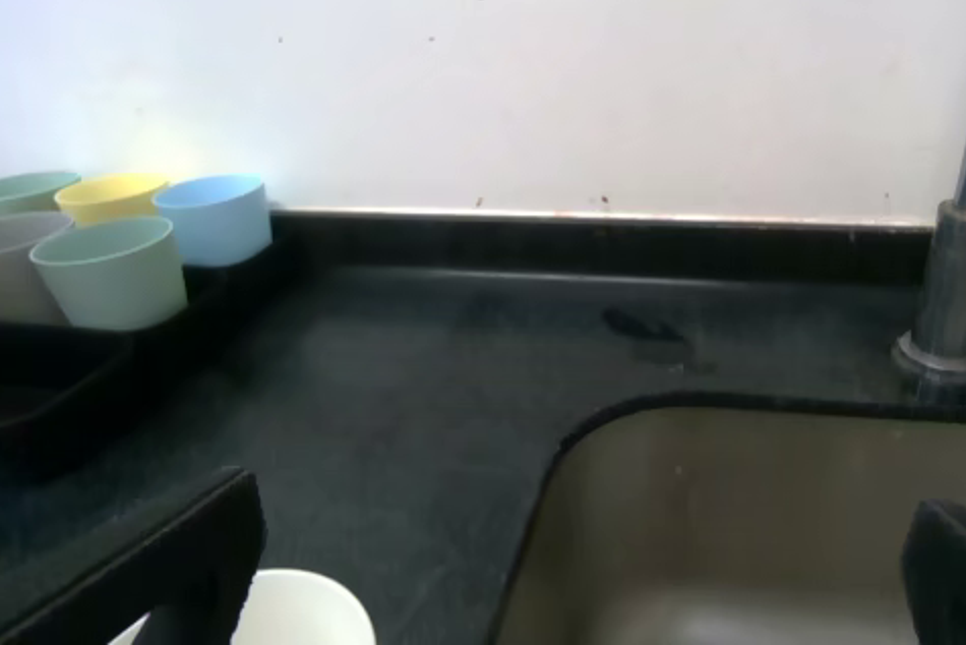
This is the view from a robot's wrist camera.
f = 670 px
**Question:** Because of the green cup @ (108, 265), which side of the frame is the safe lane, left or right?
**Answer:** right

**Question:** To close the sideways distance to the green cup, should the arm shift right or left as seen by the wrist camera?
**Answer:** left

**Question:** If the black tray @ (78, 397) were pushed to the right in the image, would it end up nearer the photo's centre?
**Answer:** yes

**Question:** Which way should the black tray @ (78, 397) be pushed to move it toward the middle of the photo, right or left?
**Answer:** right

